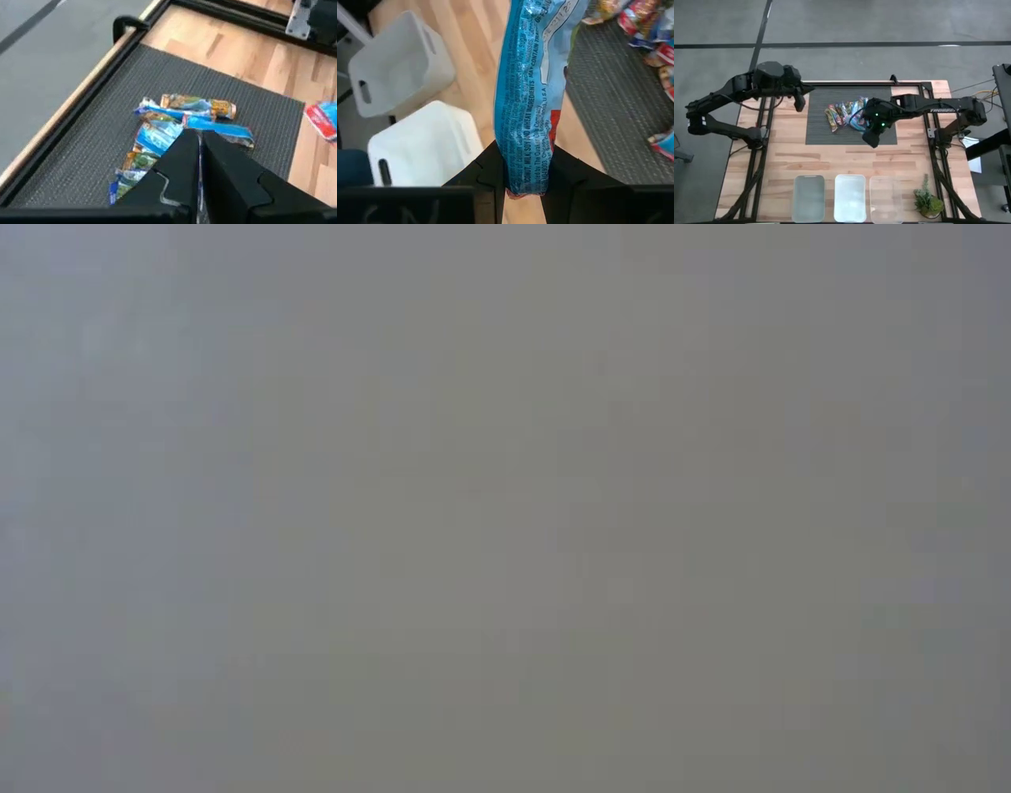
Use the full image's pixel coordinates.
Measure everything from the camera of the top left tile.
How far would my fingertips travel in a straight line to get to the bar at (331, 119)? 17.9 cm
